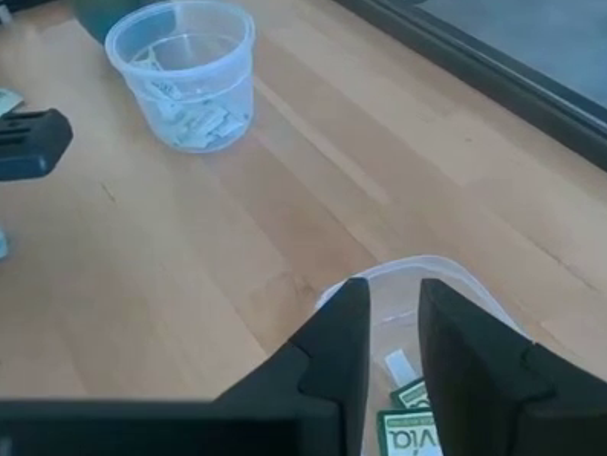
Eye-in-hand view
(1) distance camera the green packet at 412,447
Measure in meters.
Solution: It's about 0.248 m away.
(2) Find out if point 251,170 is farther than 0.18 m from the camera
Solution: Yep.
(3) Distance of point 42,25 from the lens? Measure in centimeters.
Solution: The camera is 58.5 cm from point 42,25.
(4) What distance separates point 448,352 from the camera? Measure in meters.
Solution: Point 448,352 sits about 0.083 m away.
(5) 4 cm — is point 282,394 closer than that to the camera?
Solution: Nope.
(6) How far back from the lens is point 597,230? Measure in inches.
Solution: About 13.3 in from the camera.
